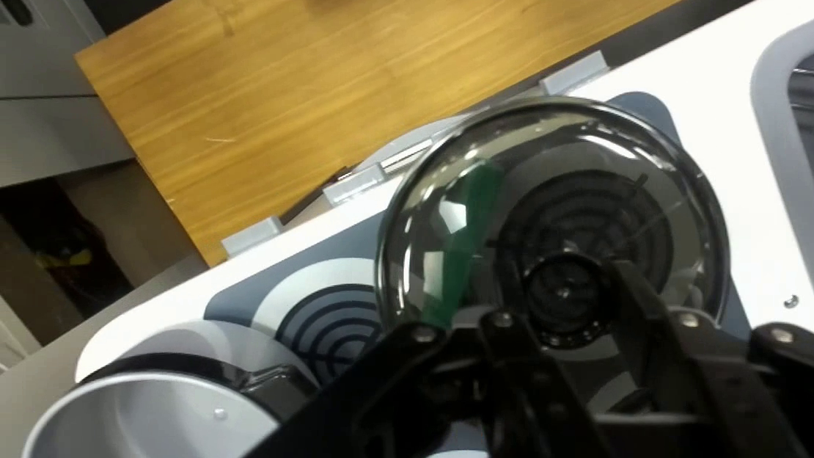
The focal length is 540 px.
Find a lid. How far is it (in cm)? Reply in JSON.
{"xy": [555, 187], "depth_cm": 17.5}
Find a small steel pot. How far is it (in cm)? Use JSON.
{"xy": [164, 416], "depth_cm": 29.5}
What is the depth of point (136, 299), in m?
0.80
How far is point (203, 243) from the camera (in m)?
0.83
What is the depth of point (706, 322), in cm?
12.7
